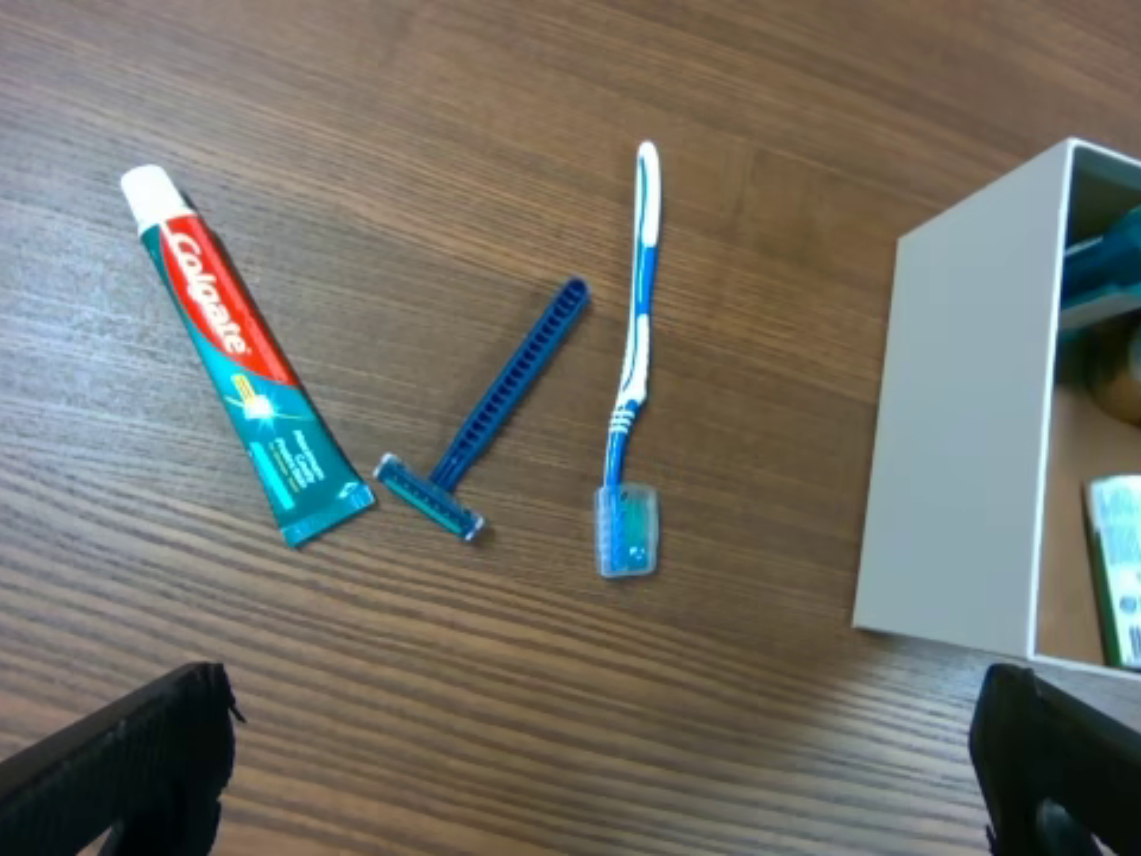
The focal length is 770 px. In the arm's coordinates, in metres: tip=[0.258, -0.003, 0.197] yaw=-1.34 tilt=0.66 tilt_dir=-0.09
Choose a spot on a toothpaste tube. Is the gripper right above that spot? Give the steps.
Toothpaste tube: pixel (317, 491)
Spot straight below the gripper: (471, 600)
Error right in the picture ≈ -0.059 m
Error up in the picture ≈ 0.039 m
Picture right, in the arm's axes = (cos(yaw), sin(yaw)) = (cos(-1.34), sin(-1.34)) = (0.229, -0.973)
Picture up, in the arm's axes = (-sin(yaw), cos(yaw)) = (0.973, 0.229)
Move = error right × picture right + error up × picture up = -0.059 × (0.229, -0.973) + 0.039 × (0.973, 0.229) = (0.024, 0.066) m
Goal = tip + move = (0.258, -0.003) + (0.024, 0.066) = (0.282, 0.063) m
Length of the move = √(0.024² + 0.066²) = 0.070 m
Lined up (within 0.02 m)? 0.070 ≥ 0.02, so no
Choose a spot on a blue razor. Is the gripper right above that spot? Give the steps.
Blue razor: pixel (424, 491)
Spot straight below the gripper: (471, 600)
Error right in the picture ≈ -0.020 m
Error up in the picture ≈ 0.042 m
Picture right, in the arm's axes = (cos(yaw), sin(yaw)) = (cos(-1.34), sin(-1.34)) = (0.229, -0.973)
Picture up, in the arm's axes = (-sin(yaw), cos(yaw)) = (0.973, 0.229)
Move = error right × picture right + error up × picture up = -0.020 × (0.229, -0.973) + 0.042 × (0.973, 0.229) = (0.036, 0.029) m
Goal = tip + move = (0.258, -0.003) + (0.036, 0.029) = (0.294, 0.026) m
Length of the move = √(0.036² + 0.029²) = 0.046 m
Lined up (within 0.02 m)? 0.046 ≥ 0.02, so no
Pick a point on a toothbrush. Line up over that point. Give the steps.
Toothbrush: pixel (623, 500)
Spot straight below the gripper: (471, 600)
Error right in the picture ≈ 0.059 m
Error up in the picture ≈ 0.041 m
Picture right, in the arm's axes = (cos(yaw), sin(yaw)) = (cos(-1.34), sin(-1.34)) = (0.229, -0.973)
Picture up, in the arm's axes = (-sin(yaw), cos(yaw)) = (0.973, 0.229)
Move = error right × picture right + error up × picture up = 0.059 × (0.229, -0.973) + 0.041 × (0.973, 0.229) = (0.053, -0.048) m
Goal = tip + move = (0.258, -0.003) + (0.053, -0.048) = (0.311, -0.051) m
Length of the move = √(0.053² + (-0.048)²) = 0.072 m
Lined up before moving (within 0.02 m)? 0.072 ≥ 0.02, so no
